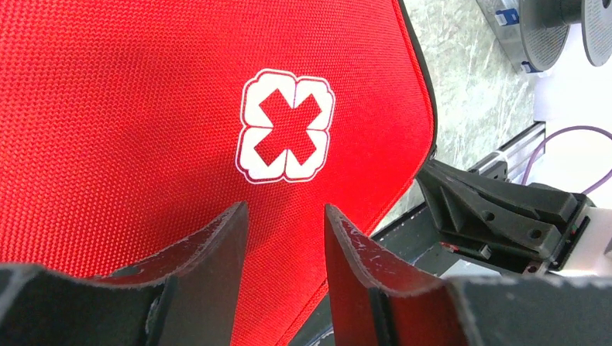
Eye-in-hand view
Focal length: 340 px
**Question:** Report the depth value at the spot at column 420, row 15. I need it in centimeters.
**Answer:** Its depth is about 38.1 cm.

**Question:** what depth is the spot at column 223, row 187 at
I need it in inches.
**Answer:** About 6.0 in.

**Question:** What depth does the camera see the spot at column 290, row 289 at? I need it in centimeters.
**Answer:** The spot at column 290, row 289 sits about 19.3 cm away.

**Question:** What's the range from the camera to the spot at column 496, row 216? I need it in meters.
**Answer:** Roughly 0.256 m.

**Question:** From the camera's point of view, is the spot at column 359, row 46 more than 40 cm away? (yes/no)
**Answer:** no

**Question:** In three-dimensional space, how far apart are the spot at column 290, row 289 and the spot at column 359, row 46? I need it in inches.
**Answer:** 5.8 in or so.

